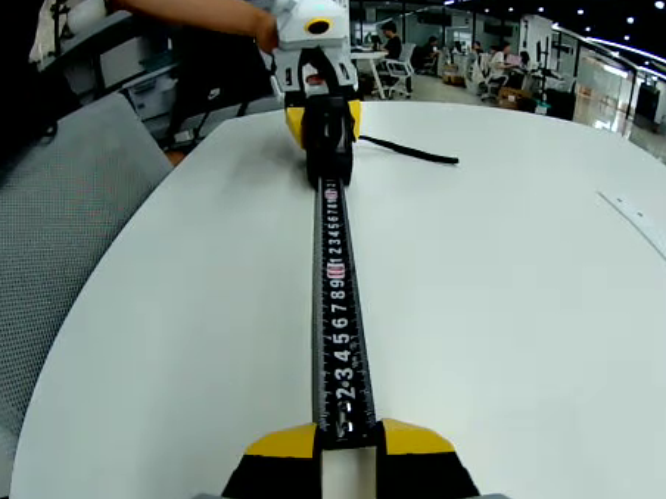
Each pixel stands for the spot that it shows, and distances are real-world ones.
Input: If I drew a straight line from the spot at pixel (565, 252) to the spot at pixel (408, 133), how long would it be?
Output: Just about 11.8 in.
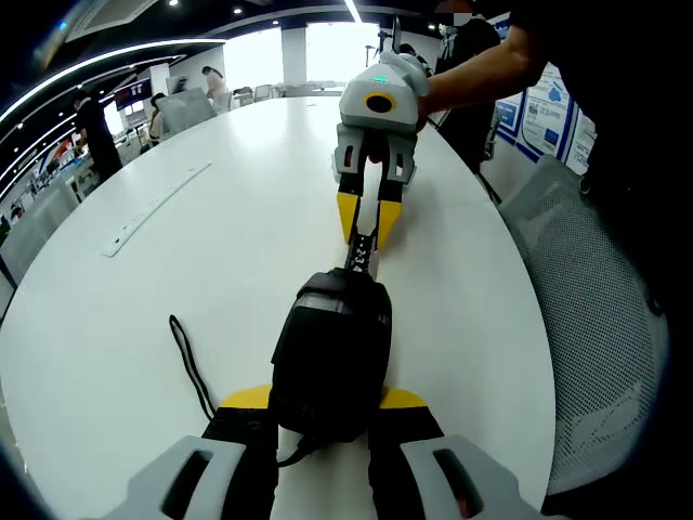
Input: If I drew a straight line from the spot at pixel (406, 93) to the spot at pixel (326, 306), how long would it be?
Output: Just about 7.6 in.
